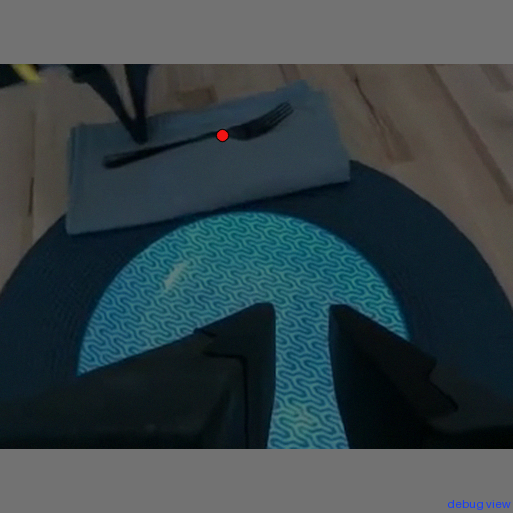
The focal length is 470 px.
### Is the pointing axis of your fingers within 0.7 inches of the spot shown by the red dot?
no

